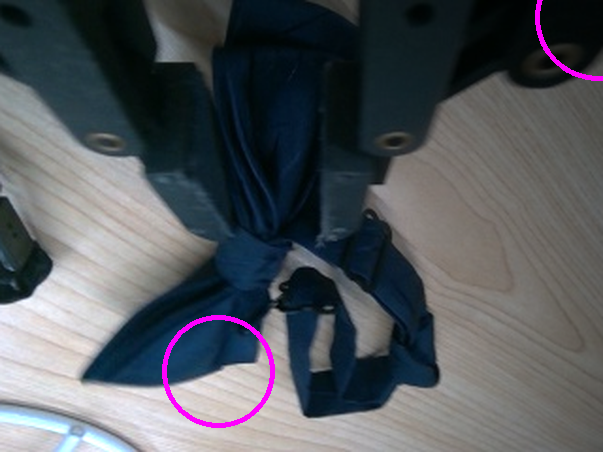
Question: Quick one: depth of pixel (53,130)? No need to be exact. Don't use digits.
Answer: Ten centimetres.

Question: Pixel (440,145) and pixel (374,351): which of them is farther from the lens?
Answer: Pixel (374,351).

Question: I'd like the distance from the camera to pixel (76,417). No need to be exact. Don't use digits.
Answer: Sixteen centimetres.

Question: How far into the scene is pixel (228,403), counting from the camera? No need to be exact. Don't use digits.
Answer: Sixteen centimetres.

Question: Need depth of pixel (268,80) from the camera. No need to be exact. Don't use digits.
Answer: Eight centimetres.

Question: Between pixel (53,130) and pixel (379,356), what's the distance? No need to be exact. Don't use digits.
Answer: Thirteen centimetres.

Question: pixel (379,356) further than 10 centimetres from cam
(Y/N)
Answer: Y.

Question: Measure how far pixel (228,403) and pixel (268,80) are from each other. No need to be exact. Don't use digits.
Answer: Thirteen centimetres.

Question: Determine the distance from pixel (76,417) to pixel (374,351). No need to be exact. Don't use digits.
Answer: Twelve centimetres.

